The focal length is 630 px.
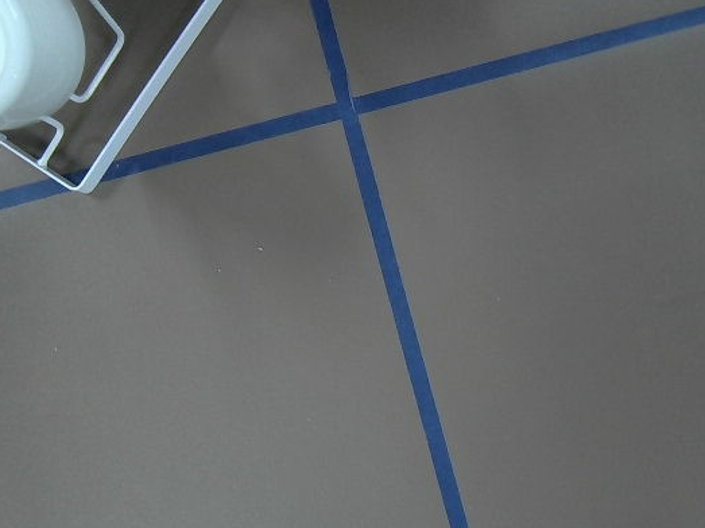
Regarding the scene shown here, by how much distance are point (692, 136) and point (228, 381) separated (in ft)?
0.980

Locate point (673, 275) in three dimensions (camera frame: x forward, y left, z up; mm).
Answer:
(350, -183, -7)

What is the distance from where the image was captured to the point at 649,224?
0.350m

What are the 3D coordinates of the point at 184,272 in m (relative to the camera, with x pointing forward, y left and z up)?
(0.361, 0.095, -0.005)

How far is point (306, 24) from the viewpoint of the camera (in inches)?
14.08

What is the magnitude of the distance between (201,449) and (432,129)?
224 mm

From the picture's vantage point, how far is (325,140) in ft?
1.173

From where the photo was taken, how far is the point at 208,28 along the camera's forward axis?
359mm

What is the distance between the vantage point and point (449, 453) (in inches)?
14.01

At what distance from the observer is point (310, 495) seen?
0.359 m

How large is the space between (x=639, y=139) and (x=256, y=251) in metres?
0.227

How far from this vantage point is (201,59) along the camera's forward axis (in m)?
0.360

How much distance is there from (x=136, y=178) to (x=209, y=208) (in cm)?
4.4

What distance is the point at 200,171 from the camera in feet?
1.181

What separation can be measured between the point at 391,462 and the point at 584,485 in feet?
0.367

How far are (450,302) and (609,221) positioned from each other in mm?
102

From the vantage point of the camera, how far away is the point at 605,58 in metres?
0.351

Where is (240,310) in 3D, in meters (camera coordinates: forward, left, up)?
(0.360, 0.063, -0.027)
